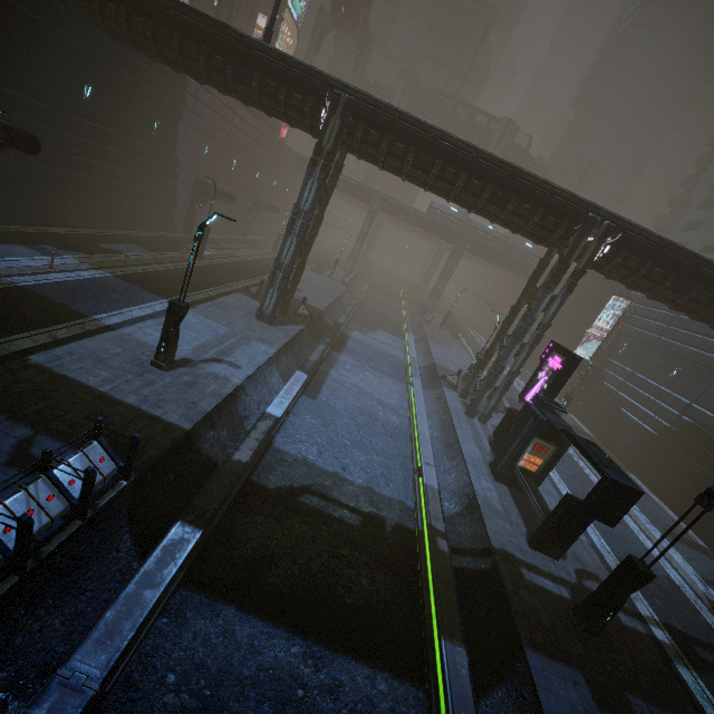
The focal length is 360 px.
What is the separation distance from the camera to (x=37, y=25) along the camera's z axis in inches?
600

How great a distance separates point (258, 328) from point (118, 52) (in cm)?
1649

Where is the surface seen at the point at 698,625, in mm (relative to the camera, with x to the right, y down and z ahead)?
(11771, 9236, 12289)

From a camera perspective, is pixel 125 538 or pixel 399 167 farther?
pixel 399 167

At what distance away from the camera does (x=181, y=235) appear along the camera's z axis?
30.9 metres

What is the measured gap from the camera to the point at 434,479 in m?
14.2

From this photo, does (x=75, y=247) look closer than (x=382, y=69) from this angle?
Yes

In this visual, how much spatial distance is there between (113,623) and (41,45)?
908 inches

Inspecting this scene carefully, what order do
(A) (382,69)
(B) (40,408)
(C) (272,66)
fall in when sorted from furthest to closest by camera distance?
(A) (382,69) > (C) (272,66) > (B) (40,408)

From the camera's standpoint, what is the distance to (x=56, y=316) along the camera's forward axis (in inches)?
494

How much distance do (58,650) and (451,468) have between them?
1364 centimetres

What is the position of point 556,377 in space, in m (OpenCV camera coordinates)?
(8.76, 0.91, 15.71)

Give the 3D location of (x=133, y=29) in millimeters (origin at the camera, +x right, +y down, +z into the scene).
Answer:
(-10495, -15363, 16750)

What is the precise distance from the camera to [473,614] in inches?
385

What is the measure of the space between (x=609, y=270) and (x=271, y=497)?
19.1 metres

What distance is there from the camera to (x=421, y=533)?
11.8m

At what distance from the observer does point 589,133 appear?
6588 centimetres

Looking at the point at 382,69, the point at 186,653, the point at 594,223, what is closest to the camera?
the point at 186,653

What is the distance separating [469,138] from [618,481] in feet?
204

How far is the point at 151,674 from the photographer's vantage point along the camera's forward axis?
6199 millimetres

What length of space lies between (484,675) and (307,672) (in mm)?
4321

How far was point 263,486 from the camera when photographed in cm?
1106

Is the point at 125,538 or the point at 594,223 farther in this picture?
the point at 594,223
